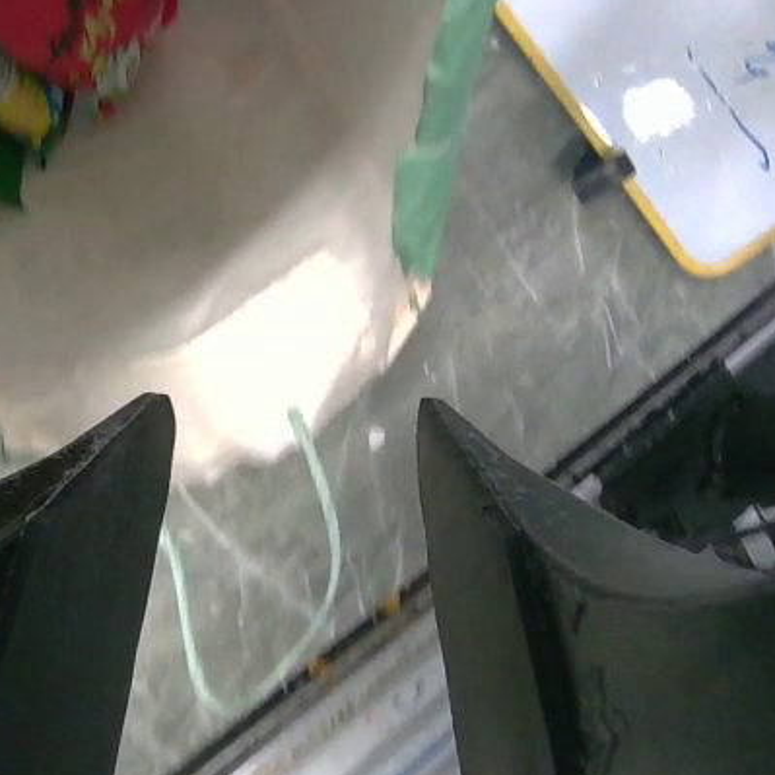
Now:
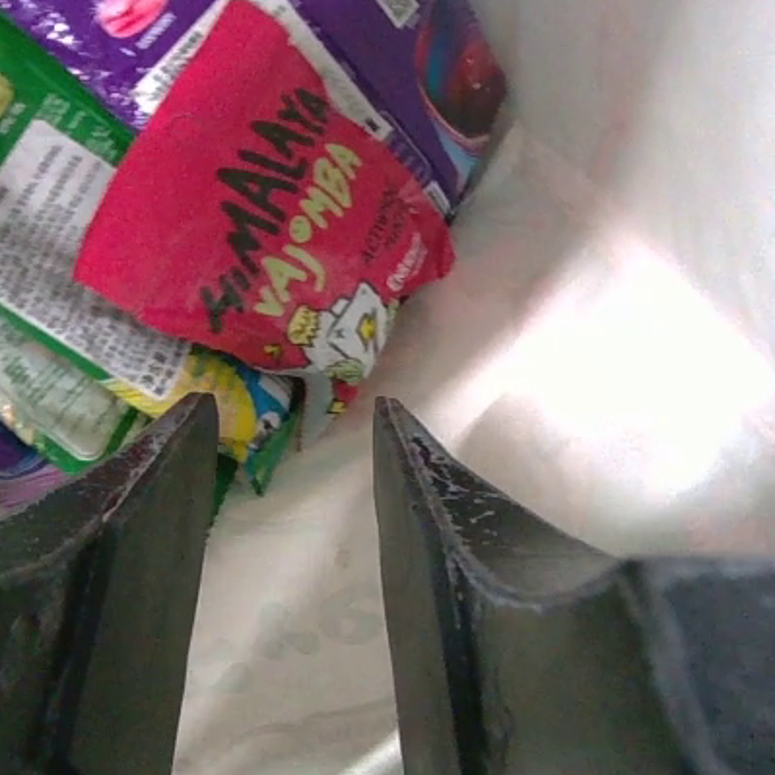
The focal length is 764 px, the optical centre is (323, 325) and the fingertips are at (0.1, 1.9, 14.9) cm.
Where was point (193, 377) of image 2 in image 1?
[18, 89]
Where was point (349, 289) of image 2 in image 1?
[126, 41]
